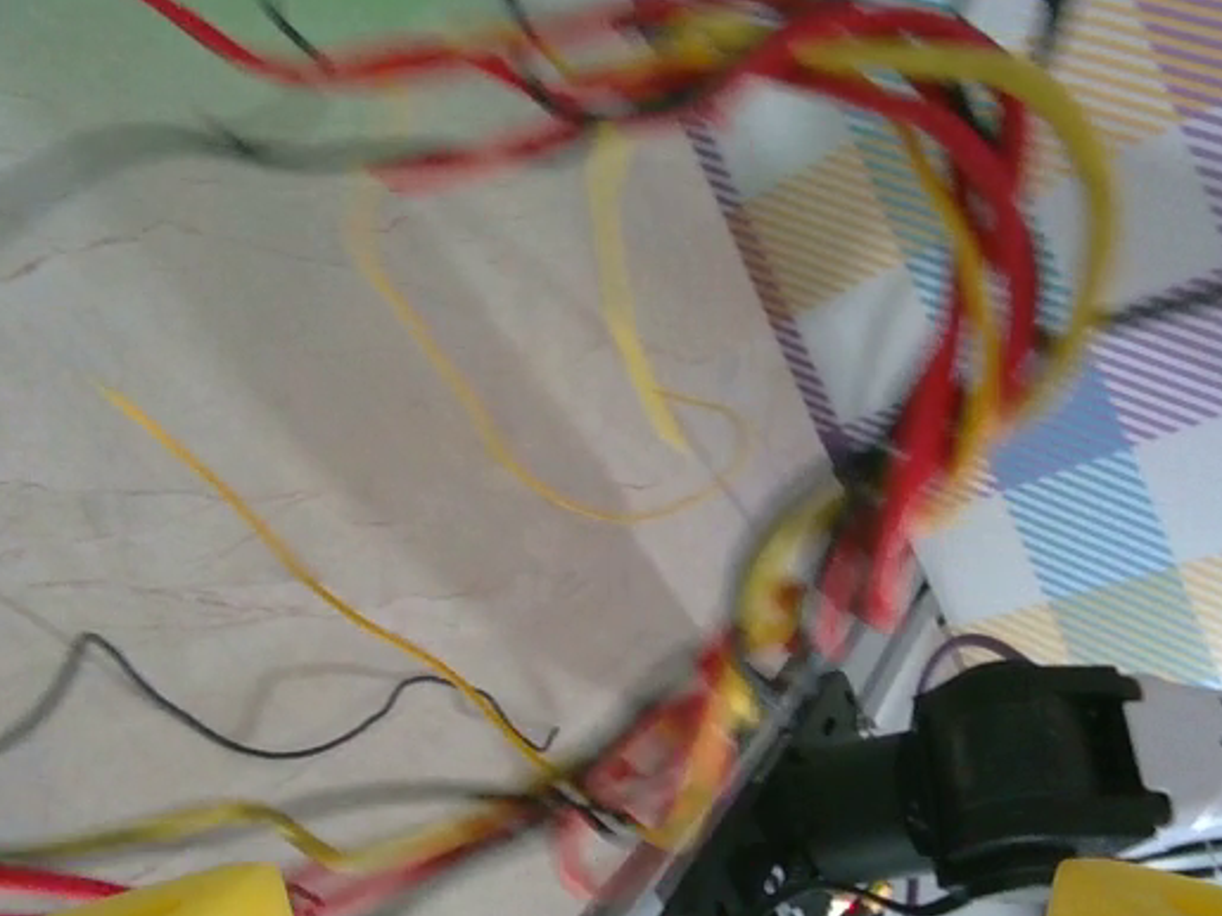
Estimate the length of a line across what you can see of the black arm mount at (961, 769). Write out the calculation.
Real size ≈ 19.3 cm
Opposite edges: (682, 910), (1134, 683)
Size in pixels = √((1134 - 682)² + (910 - 683)²) = 506 px
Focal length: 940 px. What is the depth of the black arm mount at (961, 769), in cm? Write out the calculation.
Distance = focal length × real size / size in pixels = 940 × 19.3 / 506 = 35.9 cm
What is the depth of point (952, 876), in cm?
35.2
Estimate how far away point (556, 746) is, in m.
0.325
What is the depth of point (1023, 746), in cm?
34.4
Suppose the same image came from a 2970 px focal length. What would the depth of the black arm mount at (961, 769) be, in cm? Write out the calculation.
Distance = focal length × real size / size in pixels = 2970 × 19.3 / 506 = 113.3 cm
